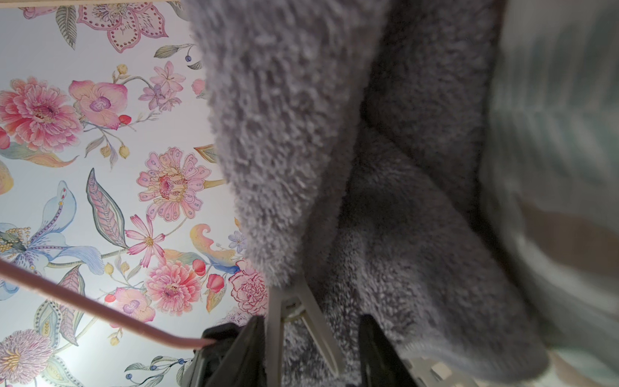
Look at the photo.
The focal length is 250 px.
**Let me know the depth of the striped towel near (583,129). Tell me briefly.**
Close to 4.8 centimetres.

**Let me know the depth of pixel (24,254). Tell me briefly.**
Close to 49.4 centimetres.

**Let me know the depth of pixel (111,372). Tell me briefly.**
Close to 55.7 centimetres.

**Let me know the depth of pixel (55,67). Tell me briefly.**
Close to 48.0 centimetres.

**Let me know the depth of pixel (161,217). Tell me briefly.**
Close to 56.4 centimetres.

